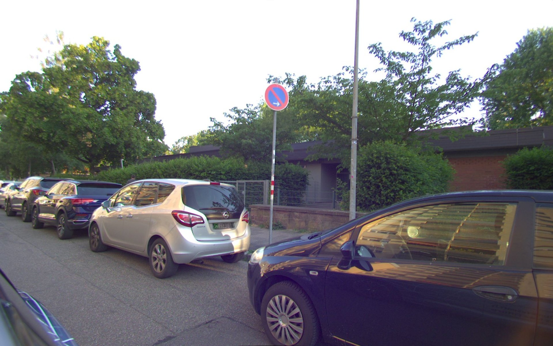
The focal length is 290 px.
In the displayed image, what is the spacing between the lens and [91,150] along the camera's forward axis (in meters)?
21.5

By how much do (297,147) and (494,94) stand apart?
2174 centimetres

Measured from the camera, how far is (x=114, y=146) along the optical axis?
21564mm

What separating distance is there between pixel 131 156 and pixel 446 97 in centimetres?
1999

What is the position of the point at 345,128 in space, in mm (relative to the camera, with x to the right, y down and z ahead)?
(2908, -1684, 11383)

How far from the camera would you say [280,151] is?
57.0 feet

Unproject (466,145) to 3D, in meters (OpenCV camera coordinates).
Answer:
(9.43, -1.27, 13.97)

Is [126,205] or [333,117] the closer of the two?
[126,205]

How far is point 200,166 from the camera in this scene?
12.5m

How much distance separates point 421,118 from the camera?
36.2ft

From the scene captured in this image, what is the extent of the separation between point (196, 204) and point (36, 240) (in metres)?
5.61

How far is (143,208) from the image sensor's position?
5.01 metres

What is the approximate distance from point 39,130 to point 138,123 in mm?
6712

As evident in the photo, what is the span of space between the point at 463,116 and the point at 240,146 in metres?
10.00

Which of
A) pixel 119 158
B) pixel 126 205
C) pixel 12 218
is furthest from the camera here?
pixel 119 158

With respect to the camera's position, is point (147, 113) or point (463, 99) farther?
point (147, 113)

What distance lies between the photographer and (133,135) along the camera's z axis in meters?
21.1

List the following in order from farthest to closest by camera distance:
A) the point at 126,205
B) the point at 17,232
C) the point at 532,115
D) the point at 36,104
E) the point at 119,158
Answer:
1. the point at 532,115
2. the point at 119,158
3. the point at 36,104
4. the point at 17,232
5. the point at 126,205

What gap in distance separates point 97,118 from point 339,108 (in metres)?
17.7

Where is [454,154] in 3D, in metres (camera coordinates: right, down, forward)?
(9.62, -0.89, 15.14)

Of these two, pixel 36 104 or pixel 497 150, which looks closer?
pixel 497 150

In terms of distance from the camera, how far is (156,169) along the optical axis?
14.9 metres

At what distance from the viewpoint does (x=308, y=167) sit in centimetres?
2076
